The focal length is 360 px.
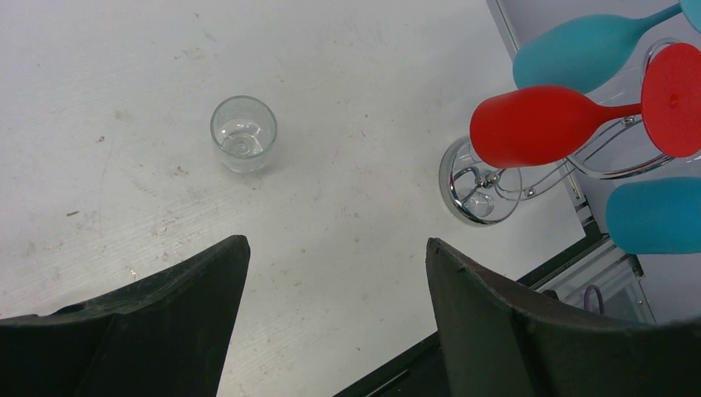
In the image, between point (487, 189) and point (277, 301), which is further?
point (487, 189)

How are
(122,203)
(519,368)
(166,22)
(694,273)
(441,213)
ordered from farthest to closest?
(694,273), (441,213), (166,22), (122,203), (519,368)

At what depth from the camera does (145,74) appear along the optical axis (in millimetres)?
452

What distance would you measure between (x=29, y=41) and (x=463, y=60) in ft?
1.98

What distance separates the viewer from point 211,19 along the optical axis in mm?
487

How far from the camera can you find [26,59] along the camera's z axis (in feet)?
1.36

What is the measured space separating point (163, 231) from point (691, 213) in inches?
21.77

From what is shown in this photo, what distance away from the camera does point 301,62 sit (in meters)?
0.52

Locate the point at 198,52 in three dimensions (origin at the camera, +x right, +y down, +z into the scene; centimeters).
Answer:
(-20.3, -19.4, 47.6)

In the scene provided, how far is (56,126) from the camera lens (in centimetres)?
41.5

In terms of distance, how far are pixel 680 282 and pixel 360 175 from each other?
0.60 m

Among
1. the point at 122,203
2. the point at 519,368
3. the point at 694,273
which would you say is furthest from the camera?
the point at 694,273

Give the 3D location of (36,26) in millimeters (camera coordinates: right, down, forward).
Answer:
(-372, -204, 421)

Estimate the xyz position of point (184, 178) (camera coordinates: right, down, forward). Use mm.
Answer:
(-209, -25, 452)

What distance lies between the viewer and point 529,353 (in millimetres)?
64

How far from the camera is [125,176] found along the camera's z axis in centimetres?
43.1

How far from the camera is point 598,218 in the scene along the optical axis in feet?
2.23

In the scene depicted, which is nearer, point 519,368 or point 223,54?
point 519,368

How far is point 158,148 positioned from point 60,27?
0.18 metres

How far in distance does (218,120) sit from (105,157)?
6.56 inches

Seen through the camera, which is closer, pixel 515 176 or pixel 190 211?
pixel 190 211

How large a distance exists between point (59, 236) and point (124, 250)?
0.07m

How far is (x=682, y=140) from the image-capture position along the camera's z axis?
0.784 ft
